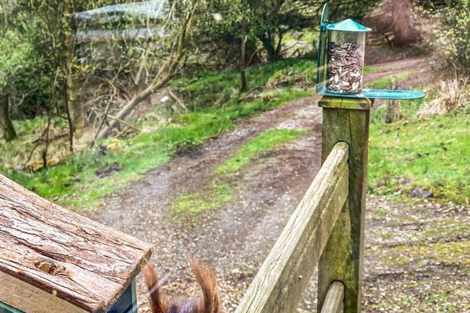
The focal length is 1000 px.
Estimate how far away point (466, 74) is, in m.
2.827
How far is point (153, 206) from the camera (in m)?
2.636
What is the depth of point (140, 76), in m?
2.626
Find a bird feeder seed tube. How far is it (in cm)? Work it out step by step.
Position in the image: (345, 57)
Edge pixels: (342, 94), (348, 19)
Size in the image = √((348 − 342)² + (94 − 19)²) = 75 px
Actual size ≈ 19.0 cm
Distance = focal length × actual size / size in the image = 1000 × 19.0 / 75 = 253.3 cm
